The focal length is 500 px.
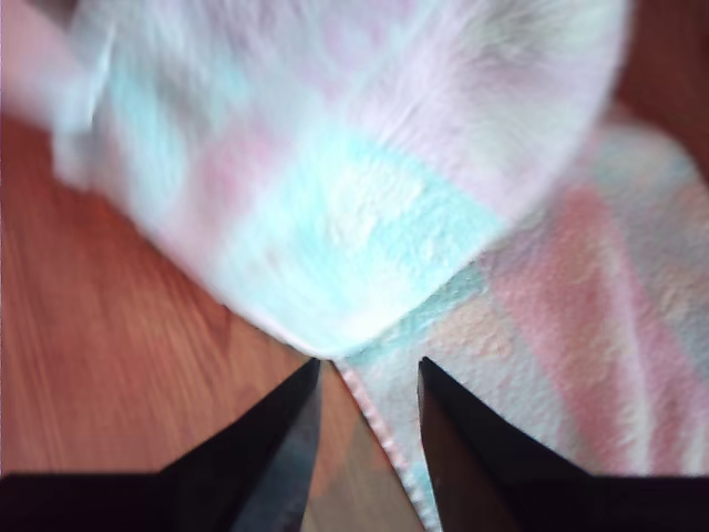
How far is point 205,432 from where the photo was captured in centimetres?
20.0

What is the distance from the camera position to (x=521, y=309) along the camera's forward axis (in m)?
0.24

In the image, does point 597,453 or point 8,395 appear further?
point 597,453

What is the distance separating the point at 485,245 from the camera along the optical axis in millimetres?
246

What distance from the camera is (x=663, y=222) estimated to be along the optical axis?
0.27 metres

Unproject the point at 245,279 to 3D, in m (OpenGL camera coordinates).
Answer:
(-0.050, -0.005, -0.214)

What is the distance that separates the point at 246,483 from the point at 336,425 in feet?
0.46

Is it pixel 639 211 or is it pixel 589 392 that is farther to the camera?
pixel 639 211

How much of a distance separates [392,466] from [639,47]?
0.924ft

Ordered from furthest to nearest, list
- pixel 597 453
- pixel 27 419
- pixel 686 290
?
pixel 686 290
pixel 597 453
pixel 27 419

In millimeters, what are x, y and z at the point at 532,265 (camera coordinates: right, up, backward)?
(84, 2, -247)

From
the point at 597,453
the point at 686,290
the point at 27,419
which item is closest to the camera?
the point at 27,419

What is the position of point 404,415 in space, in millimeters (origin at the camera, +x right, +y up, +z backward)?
(18, -62, -214)

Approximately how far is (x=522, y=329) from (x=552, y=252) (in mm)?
44

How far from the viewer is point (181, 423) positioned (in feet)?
0.65

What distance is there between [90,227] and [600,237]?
0.795 ft

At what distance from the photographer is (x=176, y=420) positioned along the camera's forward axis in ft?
0.65

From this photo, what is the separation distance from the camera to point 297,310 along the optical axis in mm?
214

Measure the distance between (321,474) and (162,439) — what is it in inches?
2.53

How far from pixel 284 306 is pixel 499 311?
100mm

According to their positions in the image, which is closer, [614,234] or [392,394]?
[392,394]

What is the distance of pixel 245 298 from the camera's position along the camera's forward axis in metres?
0.21

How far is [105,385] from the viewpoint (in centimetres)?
19.9
